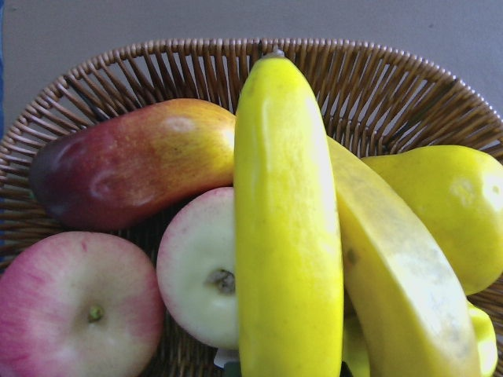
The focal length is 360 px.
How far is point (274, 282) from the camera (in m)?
0.100
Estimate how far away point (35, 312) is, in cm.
15.3
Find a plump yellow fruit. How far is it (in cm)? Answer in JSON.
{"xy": [288, 259], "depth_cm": 9.9}
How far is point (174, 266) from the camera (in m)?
0.161
